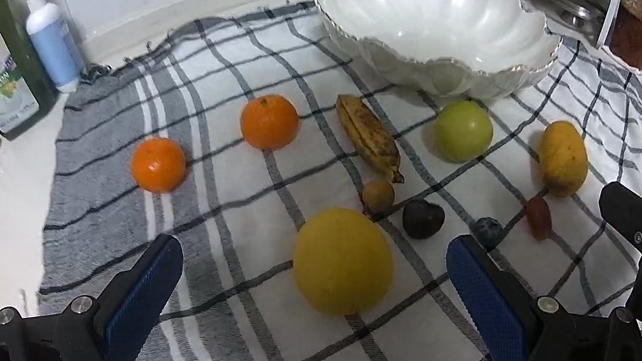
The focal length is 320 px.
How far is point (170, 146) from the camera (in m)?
0.24
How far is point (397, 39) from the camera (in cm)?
37.7
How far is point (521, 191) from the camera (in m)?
0.22
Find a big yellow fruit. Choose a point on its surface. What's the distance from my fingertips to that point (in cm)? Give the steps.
Where the fingertips would meet: at (313, 229), depth ≈ 13.1 cm
Big yellow fruit: at (343, 261), depth ≈ 15.1 cm
Forward = object depth − fingertip depth = 15.1 − 13.1 = 2.0 cm
Right of the fingertips ≈ 1.5 cm
Down from the fingertips ≈ 2.2 cm
Distance = √(forward² + right² + down²) = √(2.0² + 1.5² + 2.2²) = 3.3 cm
